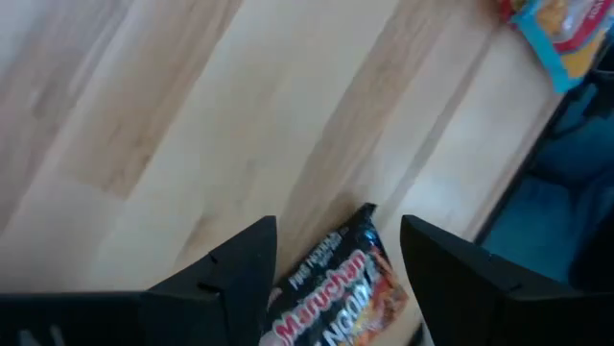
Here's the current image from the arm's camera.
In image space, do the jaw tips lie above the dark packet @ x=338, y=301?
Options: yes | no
yes
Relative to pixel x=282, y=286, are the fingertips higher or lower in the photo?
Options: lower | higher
higher
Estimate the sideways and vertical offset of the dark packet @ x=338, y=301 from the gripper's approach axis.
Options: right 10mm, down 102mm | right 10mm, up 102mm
right 10mm, down 102mm
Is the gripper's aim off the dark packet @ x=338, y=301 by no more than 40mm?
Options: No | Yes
No
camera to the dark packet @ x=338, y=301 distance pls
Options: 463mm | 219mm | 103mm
219mm
